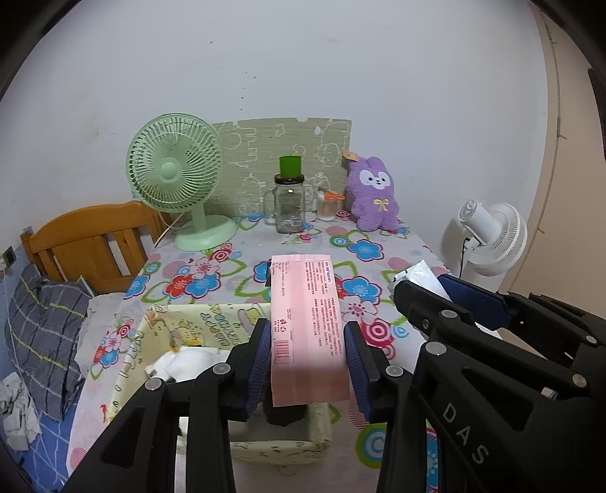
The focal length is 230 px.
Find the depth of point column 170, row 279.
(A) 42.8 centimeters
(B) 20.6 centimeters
(A) 42.8 centimeters
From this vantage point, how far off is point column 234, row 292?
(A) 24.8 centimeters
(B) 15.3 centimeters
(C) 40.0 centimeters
(C) 40.0 centimeters
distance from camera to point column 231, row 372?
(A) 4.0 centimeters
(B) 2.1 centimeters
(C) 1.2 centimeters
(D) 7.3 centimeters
(D) 7.3 centimeters
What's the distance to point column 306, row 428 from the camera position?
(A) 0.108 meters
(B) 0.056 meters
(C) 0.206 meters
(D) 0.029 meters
(C) 0.206 meters
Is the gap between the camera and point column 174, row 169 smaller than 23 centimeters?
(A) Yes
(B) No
(B) No
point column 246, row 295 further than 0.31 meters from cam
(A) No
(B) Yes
(B) Yes
